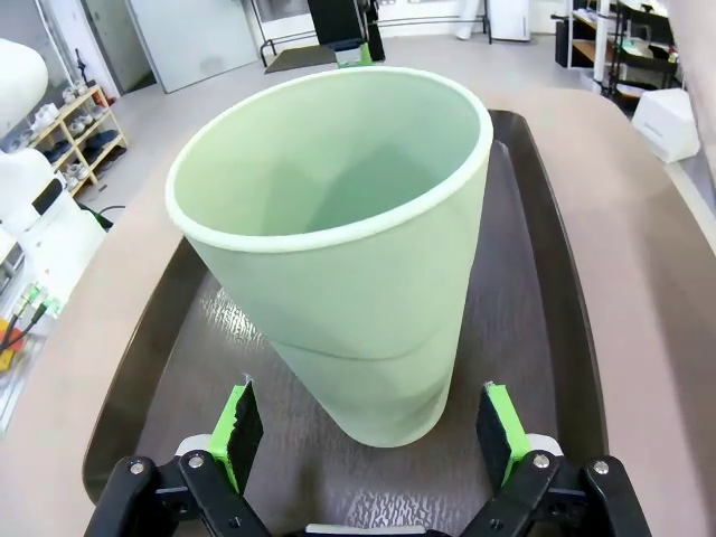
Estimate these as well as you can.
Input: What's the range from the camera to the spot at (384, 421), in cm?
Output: about 15.8 cm
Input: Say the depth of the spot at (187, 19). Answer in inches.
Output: about 120.3 in
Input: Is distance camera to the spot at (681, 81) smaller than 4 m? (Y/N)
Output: Y
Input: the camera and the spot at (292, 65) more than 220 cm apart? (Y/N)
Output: Y
